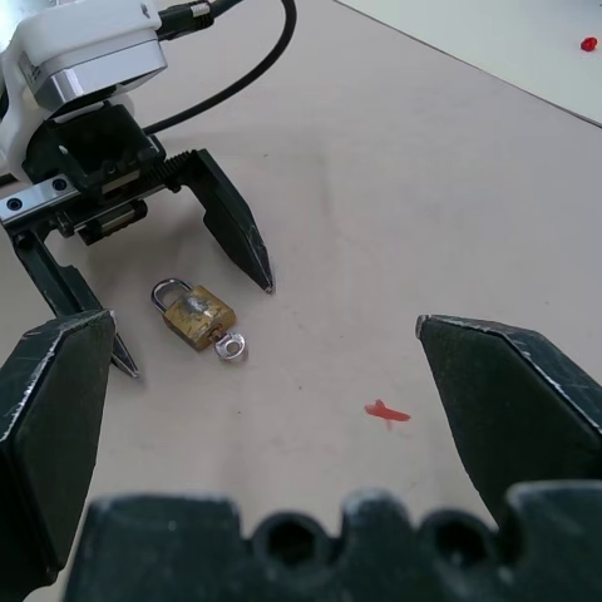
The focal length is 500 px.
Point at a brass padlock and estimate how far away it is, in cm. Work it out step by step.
Position in the image: (201, 319)
Endpoints: (183, 339), (216, 297)
Apparent size = √((216 − 183)² + (339 − 297)²) = 53 px
Actual size ≈ 2.4 cm
Distance from the camera = focal length × actual size ÷ apparent size = 500 × 2.4 ÷ 53 = 22.6 cm
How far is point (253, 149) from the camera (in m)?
0.306
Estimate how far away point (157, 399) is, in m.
0.201
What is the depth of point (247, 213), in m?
0.232
